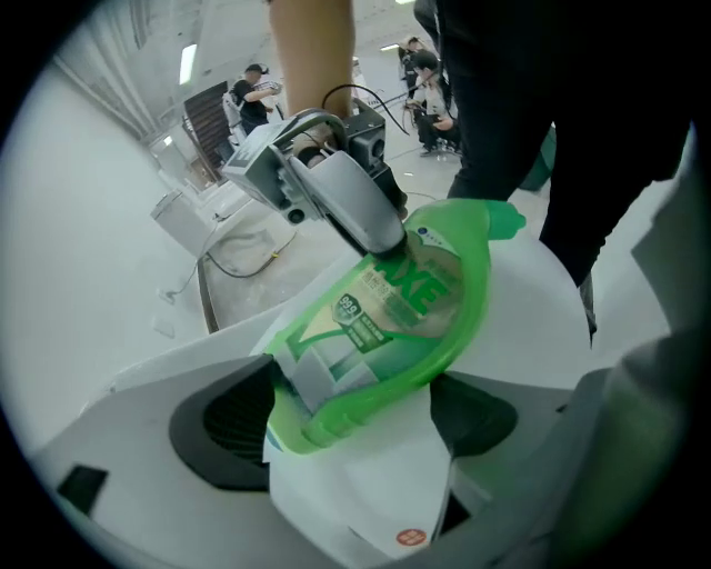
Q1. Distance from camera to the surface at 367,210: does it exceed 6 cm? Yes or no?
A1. yes

